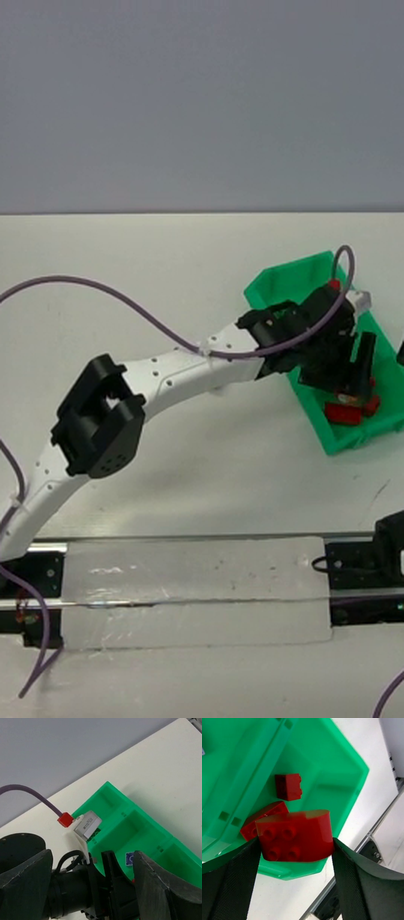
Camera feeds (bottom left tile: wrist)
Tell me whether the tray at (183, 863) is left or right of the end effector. Right.
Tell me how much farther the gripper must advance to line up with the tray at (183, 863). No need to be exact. Roughly 12 cm.
